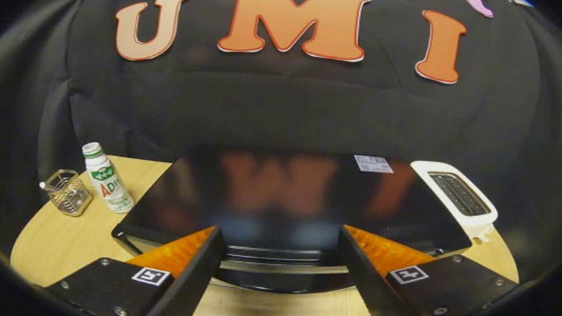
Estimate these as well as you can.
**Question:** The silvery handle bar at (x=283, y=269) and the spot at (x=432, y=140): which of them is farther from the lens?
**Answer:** For the silvery handle bar at (x=283, y=269) versus the spot at (x=432, y=140), the deeper object is the spot at (x=432, y=140).

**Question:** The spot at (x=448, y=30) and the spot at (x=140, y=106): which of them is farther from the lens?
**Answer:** For the spot at (x=448, y=30) versus the spot at (x=140, y=106), the deeper object is the spot at (x=140, y=106).

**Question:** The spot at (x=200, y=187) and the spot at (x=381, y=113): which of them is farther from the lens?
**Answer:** For the spot at (x=200, y=187) versus the spot at (x=381, y=113), the deeper object is the spot at (x=381, y=113).

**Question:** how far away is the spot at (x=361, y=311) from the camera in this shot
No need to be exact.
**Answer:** The spot at (x=361, y=311) has a depth from the camera of 244 mm.

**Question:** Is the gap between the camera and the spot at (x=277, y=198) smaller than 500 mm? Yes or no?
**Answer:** yes

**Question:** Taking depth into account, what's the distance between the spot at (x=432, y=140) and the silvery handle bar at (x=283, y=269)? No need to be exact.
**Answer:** From the spot at (x=432, y=140) to the silvery handle bar at (x=283, y=269) it is 730 mm.

